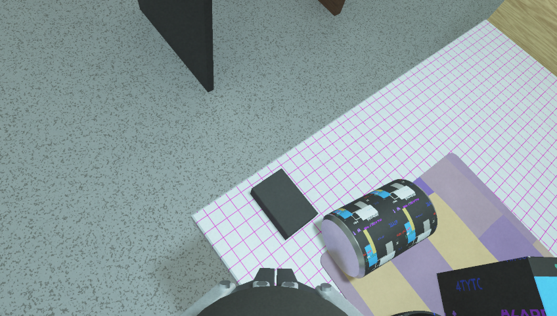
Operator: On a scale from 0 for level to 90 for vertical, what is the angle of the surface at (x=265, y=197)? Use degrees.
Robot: 1
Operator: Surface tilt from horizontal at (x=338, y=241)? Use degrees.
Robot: 90
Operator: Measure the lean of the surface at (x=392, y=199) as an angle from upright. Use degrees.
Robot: 64
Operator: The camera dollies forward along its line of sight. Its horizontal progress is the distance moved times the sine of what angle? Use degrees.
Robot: 28
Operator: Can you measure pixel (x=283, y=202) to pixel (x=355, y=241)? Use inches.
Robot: 4
